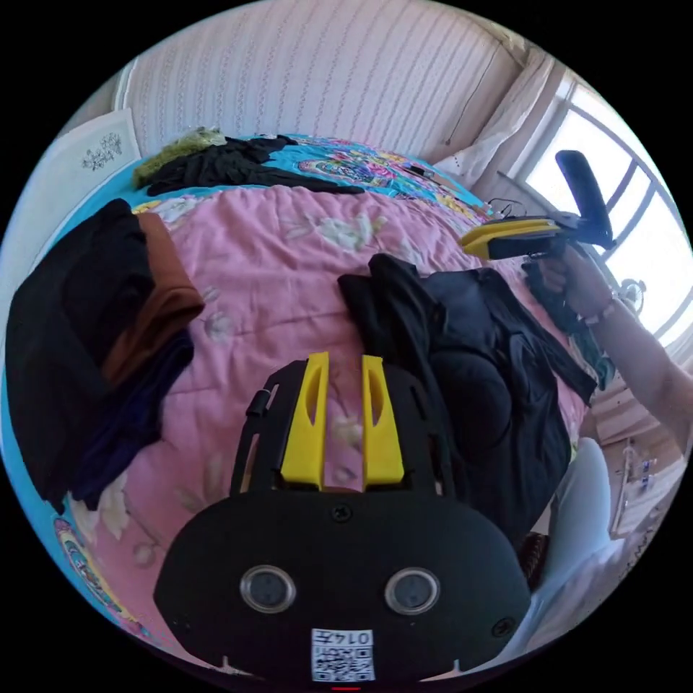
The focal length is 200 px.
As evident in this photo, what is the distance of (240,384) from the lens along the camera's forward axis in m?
0.20

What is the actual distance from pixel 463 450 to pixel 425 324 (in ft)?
0.58

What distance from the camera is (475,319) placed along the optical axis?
13.44 inches

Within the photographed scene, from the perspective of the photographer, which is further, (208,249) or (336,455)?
(208,249)

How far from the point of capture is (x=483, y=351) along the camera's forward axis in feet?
0.96

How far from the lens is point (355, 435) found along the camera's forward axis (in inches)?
7.77

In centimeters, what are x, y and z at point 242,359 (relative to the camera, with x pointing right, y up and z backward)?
(-11.8, -0.6, -20.8)

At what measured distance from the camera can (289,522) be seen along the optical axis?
42mm

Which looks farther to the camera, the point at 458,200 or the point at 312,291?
the point at 458,200

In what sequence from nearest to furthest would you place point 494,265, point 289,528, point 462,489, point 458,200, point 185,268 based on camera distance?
point 289,528 < point 462,489 < point 185,268 < point 494,265 < point 458,200

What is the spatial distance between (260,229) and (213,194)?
262 millimetres

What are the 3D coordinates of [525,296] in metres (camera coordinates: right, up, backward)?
(0.615, 0.198, -0.529)

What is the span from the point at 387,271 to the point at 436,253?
9.86 inches

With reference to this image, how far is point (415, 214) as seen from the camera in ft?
1.70

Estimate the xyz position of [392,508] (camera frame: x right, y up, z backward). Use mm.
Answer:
(12, -43, -46)

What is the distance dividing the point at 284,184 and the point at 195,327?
19.77 inches

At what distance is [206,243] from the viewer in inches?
10.17

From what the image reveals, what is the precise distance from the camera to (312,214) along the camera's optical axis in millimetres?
366

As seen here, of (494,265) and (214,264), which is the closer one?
(214,264)

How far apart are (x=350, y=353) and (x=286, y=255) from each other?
0.19m

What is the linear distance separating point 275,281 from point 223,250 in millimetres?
116

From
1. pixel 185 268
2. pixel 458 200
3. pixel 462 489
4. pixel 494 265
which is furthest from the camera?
pixel 458 200

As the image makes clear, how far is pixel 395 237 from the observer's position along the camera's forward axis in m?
0.40
